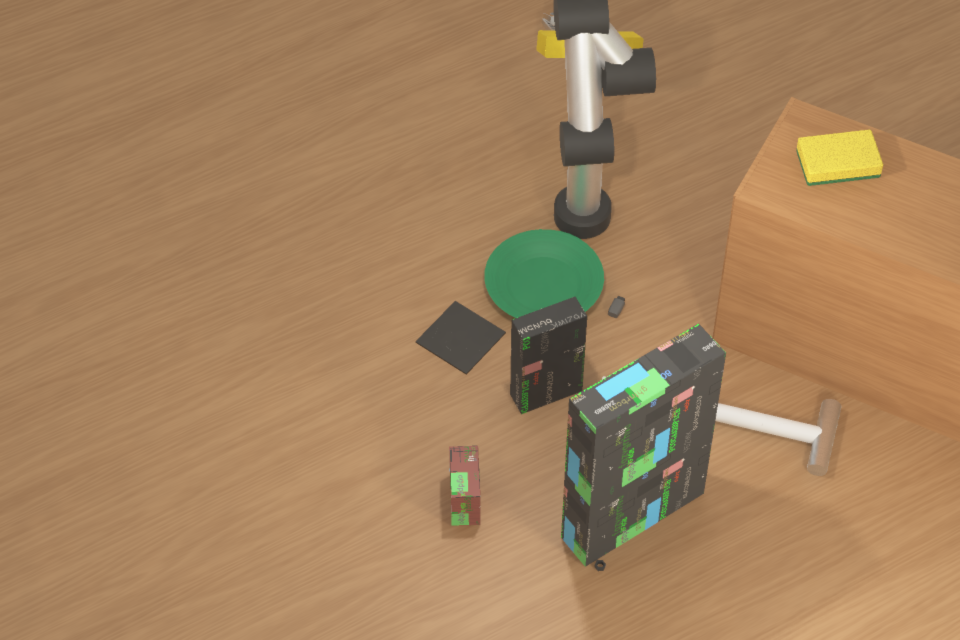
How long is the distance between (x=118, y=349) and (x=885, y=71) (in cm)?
125.4

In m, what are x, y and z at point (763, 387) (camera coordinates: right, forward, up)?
(0.392, 2.900, -0.093)

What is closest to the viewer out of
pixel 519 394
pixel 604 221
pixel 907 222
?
pixel 907 222

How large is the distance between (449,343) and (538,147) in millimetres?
390

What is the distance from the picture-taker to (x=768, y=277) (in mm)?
2782

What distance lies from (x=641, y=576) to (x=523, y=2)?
105.5 cm

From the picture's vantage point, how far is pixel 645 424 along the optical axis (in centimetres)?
254.2

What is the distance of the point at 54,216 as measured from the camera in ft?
10.119

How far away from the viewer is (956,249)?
2645 mm

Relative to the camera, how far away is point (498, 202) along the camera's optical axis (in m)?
3.099

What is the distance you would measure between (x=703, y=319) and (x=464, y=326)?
0.339m

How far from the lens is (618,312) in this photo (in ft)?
9.727

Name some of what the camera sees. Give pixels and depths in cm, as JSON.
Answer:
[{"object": "plug", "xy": [616, 307], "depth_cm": 296.9}, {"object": "tile", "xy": [460, 337], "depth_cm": 294.8}]

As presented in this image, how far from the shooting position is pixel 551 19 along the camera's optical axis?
3.177 metres

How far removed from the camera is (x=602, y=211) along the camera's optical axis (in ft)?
9.984

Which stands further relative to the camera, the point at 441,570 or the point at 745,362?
the point at 745,362

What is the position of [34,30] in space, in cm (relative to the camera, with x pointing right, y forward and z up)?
(-70.3, 331.1, 45.7)

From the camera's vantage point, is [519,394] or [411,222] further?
[411,222]
